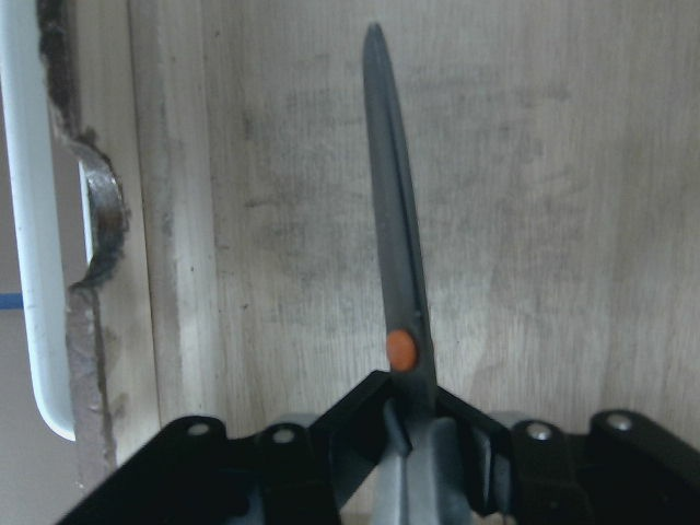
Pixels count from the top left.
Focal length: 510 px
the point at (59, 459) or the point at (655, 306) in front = The point at (655, 306).
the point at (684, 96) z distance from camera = 7.3 in.
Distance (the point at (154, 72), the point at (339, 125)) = 2.6 in.
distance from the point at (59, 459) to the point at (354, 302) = 9.9 in.
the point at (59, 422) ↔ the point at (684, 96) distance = 9.9 in.
